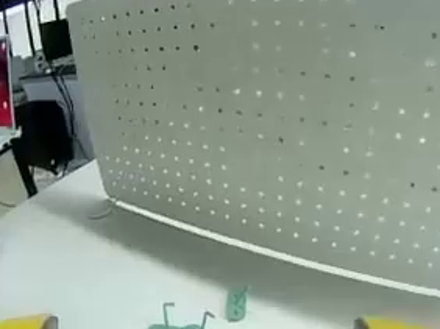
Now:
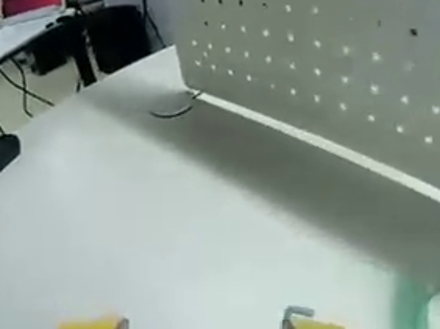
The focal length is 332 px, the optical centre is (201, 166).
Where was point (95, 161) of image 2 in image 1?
[56, 249]
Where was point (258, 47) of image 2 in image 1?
[149, 176]
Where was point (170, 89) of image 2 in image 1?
[97, 198]
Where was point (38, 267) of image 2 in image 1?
[34, 310]
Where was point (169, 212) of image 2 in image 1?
[106, 275]
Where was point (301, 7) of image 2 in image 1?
[170, 156]
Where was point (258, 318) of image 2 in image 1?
[157, 319]
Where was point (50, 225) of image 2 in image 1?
[36, 287]
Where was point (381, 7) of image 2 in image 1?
[208, 157]
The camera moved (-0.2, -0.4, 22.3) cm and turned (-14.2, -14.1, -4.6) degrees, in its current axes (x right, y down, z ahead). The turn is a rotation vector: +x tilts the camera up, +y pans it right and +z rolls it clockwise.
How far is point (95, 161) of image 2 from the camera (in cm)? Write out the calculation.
Match in image 1: (56, 249)
Lens distortion: too large to triangulate
Depth by eye ≈ 34.2 cm
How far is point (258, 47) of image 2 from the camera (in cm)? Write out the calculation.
Match in image 1: (149, 176)
Lens distortion: too large to triangulate
Depth by eye ≈ 28.8 cm
